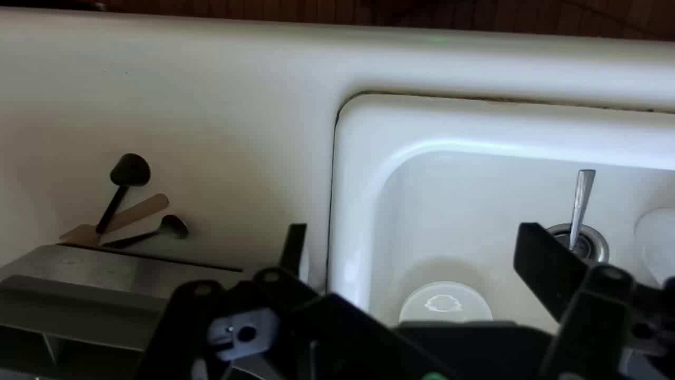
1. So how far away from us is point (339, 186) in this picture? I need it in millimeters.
Estimated at 362 mm.
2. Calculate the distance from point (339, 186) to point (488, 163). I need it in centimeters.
Roughly 25.8 cm in a straight line.
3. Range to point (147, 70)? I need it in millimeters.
Maybe 361 mm.
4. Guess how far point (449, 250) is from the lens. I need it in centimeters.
The camera is 58.0 cm from point (449, 250).
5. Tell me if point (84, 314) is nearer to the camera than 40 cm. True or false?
true
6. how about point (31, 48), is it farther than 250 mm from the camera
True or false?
true
